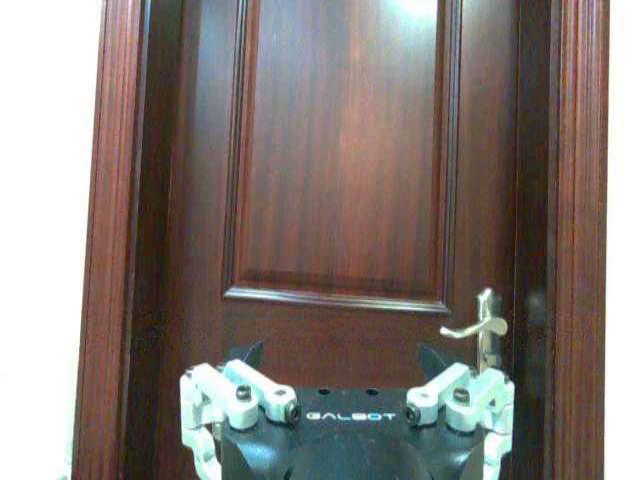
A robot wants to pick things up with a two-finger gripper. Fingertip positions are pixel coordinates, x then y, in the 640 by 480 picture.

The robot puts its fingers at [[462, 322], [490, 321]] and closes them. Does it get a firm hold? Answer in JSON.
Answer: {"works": false, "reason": "too_narrow"}

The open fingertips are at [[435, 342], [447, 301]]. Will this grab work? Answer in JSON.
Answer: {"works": false, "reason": "off_balance"}

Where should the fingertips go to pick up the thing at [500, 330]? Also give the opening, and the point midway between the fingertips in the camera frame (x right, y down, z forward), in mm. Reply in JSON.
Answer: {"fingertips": [[474, 300], [476, 343]], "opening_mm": 58, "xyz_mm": [273, 104, 582]}

